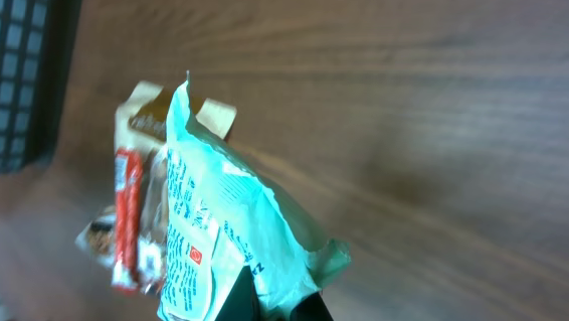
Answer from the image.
What is the depth value of the point at (146, 202) in cm?
Answer: 32.2
How far off is the point at (428, 215) from the point at (275, 56) in cm?
Answer: 18.4
what depth is the point at (153, 273) at
Give it in cm.
Answer: 33.0
What's the z-distance of the point at (125, 213) from the camera in cm?
Answer: 32.8
Given the point at (275, 56) and the point at (428, 215), return the one farther from the camera.
Answer: point at (275, 56)
How far does the point at (153, 273) sit from the point at (146, 202) in cm?
Answer: 7.4
What's the depth of the point at (361, 182) in this frame in cm?
Answer: 25.1
Find the distance between the point at (77, 150) and the camera. Give it in cm.
Answer: 45.9
